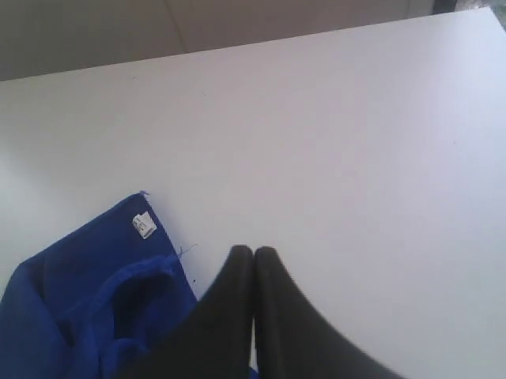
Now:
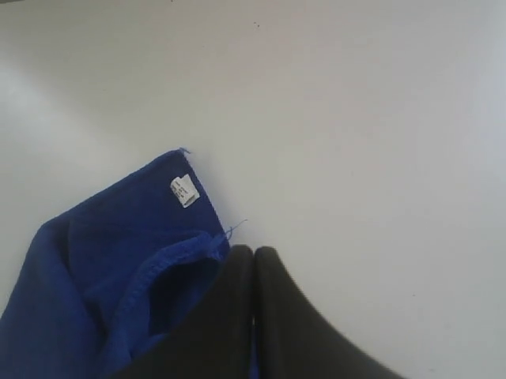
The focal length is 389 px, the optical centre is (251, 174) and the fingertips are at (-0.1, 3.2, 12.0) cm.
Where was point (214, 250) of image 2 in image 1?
[168, 267]
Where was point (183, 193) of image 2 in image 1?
[143, 227]
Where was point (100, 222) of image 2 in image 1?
[71, 256]
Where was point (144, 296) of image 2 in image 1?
[109, 304]
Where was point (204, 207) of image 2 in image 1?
[160, 236]
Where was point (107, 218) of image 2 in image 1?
[77, 252]
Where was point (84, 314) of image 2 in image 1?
[56, 331]
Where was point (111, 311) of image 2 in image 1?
[80, 317]
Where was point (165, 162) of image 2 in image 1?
[127, 203]
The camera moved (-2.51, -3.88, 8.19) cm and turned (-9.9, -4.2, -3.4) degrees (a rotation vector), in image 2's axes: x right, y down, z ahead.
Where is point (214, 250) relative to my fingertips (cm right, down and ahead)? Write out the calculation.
Match in image 1: (168, 267)
Lens distortion: small
Without the rotation = (168, 267) rotated by (9.9, 4.2, 3.4) degrees = (196, 193)
Disparity in y = 193 − 250 = -57 px
Pixels from centre = 193 − 174 = 19 px
Depth = (focal length × move down − pixels from centre × move ahead) ÷ disparity = (389 × (-3.88) − 19 × 8.19) ÷ (-57) = (-1509.32 − 155.61) ÷ (-57) = -1664.93 ÷ (-57) = 29.2 cm
Right of the camera = (x − centre x) × depth ÷ focal length = (214 − 251) × 29.2 ÷ 389 = -2.8 cm
Down from the camera = (y − centre y) × depth ÷ focal length = (250 − 174) × 29.2 ÷ 389 = 5.7 cm
From the fingertips = (right, down, depth) − fingertips = (-2.8, 5.7, 29.2) − (-0.1, 3.2, 12.0) = (-2.7, 2.5, 17.2) cm
Between the fingers? no
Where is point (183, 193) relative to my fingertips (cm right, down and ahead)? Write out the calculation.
Match in image 1: (143, 227)
Lens distortion: small
Without the rotation = (143, 227) rotated by (9.9, 4.2, 3.4) degrees = (173, 154)
Disparity in y = 154 − 193 = -39 px
Pixels from centre = 154 − 174 = -20 px
Depth = (focal length × move down − pixels from centre × move ahead) ÷ disparity = (389 × (-3.88) − (-20) × 8.19) ÷ (-39) = (-1509.32 − (-163.8)) ÷ (-39) = -1345.52 ÷ (-39) = 34.5 cm
Right of the camera = (x − centre x) × depth ÷ focal length = (183 − 251) × 34.5 ÷ 389 = -6.0 cm
Down from the camera = (y − centre y) × depth ÷ focal length = (193 − 174) × 34.5 ÷ 389 = 1.7 cm
From the fingertips = (right, down, depth) − fingertips = (-6.0, 1.7, 34.5) − (-0.1, 3.2, 12.0) = (-5.9, -1.5, 22.5) cm
Between the fingers? no
